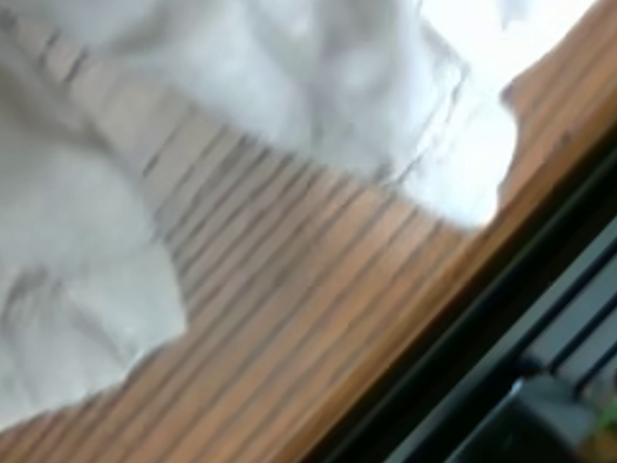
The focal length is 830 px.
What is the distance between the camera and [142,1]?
12.8 centimetres

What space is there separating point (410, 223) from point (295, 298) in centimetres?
3.2

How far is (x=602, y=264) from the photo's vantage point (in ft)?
0.732

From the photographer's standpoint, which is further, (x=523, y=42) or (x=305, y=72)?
(x=523, y=42)

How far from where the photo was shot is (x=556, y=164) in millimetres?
209

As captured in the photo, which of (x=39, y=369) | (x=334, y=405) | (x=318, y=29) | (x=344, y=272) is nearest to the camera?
(x=318, y=29)

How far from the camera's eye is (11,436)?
0.171 m

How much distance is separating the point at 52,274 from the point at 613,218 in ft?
0.466

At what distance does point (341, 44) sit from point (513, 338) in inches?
4.49

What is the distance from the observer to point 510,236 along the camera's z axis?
0.216 metres

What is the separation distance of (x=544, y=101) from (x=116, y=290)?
10.6 cm

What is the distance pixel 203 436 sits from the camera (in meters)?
0.200

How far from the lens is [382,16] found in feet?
0.447

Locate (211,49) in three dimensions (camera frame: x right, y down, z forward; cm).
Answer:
(-1.5, -2.9, 13.3)

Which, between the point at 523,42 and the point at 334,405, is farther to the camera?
the point at 334,405

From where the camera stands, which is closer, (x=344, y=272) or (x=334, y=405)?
(x=344, y=272)

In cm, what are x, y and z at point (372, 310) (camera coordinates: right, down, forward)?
(1.6, 2.0, 20.5)

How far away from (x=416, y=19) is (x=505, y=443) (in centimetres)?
13.3

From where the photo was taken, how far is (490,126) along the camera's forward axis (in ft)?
0.528

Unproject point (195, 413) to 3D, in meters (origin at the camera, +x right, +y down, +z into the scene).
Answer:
(-0.026, 0.043, 0.194)

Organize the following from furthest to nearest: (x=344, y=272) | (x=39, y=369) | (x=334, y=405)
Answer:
(x=334, y=405) > (x=344, y=272) > (x=39, y=369)

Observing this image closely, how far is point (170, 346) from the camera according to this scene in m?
0.179
